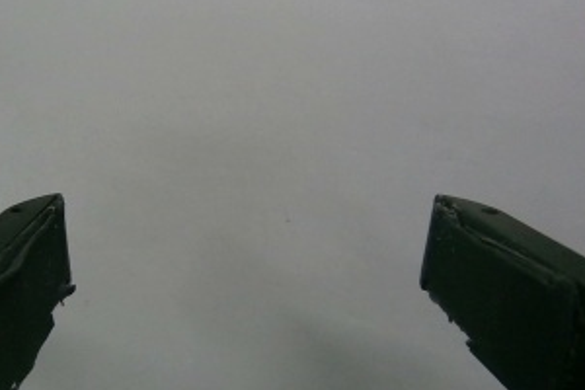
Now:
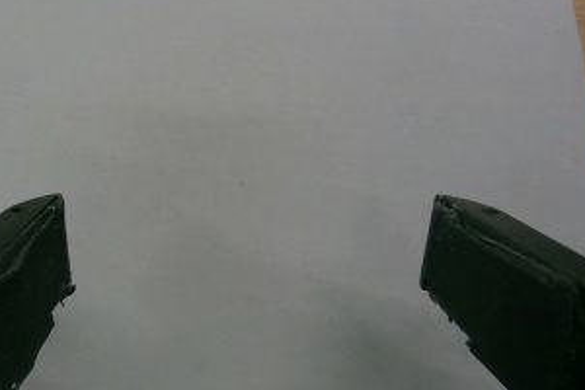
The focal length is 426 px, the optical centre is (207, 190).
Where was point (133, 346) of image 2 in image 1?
[187, 371]
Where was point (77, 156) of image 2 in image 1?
[131, 187]
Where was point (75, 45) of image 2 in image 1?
[127, 80]
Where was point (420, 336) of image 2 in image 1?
[460, 374]
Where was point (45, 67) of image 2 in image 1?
[100, 100]
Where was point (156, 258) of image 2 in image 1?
[208, 288]
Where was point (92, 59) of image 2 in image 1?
[144, 94]
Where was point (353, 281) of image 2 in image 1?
[395, 318]
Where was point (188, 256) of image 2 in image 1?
[237, 287]
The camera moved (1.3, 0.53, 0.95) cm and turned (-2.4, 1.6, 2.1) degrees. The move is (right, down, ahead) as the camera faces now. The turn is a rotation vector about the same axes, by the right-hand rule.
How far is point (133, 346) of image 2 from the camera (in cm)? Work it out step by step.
Same point in image 1: (187, 371)
Lens distortion: small
With the camera's turn undone = (187, 371) rotated by (2.4, -1.6, -2.1) degrees = (182, 351)
Disparity in x = 182 - 133 = 49 px
Pixels from centre = 182 - 207 = -25 px
Depth = (focal length * move right - pixels from centre * move ahead) / disparity = (426 * 1.3 - (-25) * 0.95) / 49 = (553.8 - (-23.75)) / 49 = 577.55 / 49 = 11.8 cm
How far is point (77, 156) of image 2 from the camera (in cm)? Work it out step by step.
Same point in image 1: (131, 187)
Lens distortion: small
With the camera's turn undone = (131, 187) rotated by (2.4, -1.6, -2.1) degrees = (118, 172)
Disparity in x = 118 - 77 = 41 px
Pixels from centre = 118 - 207 = -89 px
Depth = (focal length * move right - pixels from centre * move ahead) / disparity = (426 * 1.3 - (-89) * 0.95) / 41 = (553.8 - (-84.55)) / 41 = 638.35 / 41 = 15.6 cm
